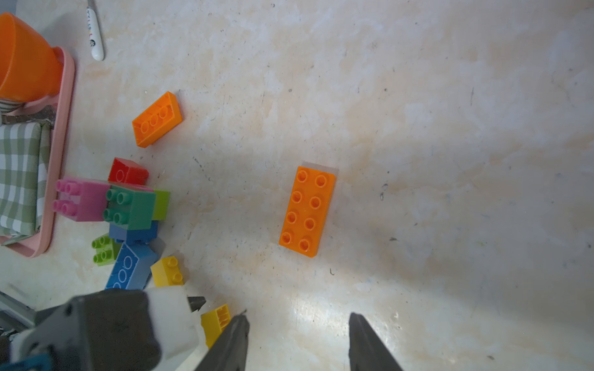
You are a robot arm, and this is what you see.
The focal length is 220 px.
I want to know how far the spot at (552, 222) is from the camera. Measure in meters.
The spot at (552, 222) sits about 0.125 meters away.
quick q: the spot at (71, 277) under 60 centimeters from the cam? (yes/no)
yes
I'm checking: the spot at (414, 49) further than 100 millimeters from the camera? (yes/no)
yes
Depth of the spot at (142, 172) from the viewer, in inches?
9.9 inches from the camera.
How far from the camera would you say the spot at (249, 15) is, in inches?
Around 8.8 inches.
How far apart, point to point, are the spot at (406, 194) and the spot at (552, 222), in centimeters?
My estimate is 7.7 centimeters.
